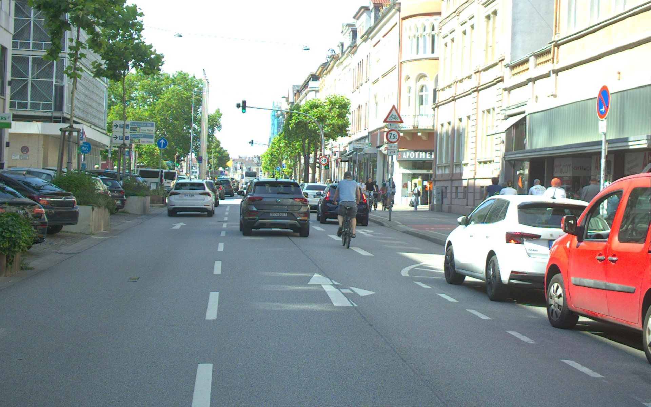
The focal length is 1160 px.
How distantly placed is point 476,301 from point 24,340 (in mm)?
6830

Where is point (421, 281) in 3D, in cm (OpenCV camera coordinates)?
(156, 129, 1837)

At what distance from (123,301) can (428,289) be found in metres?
4.73

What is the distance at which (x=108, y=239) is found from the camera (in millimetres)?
28241

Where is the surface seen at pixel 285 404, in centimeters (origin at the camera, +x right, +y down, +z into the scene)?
(-25, 138, 791)

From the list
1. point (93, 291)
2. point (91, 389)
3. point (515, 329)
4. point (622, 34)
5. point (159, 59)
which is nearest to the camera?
point (91, 389)

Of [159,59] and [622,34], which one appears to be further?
[159,59]

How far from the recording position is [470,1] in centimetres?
5905

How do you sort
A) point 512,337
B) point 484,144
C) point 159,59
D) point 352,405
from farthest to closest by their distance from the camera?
1. point 484,144
2. point 159,59
3. point 512,337
4. point 352,405

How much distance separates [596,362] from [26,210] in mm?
13984

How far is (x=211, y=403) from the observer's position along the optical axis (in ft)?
26.0

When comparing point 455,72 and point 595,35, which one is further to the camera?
point 455,72

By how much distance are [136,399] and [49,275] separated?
10.3 m

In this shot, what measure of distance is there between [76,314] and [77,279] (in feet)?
14.1

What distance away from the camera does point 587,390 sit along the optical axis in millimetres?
8866

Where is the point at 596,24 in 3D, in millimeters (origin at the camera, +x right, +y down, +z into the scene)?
(8756, -5562, 37226)

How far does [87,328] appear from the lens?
11.7 meters

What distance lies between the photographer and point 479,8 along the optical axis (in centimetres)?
5653

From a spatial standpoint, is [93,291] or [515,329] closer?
[515,329]

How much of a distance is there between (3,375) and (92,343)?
1852mm

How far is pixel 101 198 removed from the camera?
1197 inches

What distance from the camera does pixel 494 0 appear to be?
175 feet

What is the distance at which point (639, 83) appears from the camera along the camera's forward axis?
105 ft
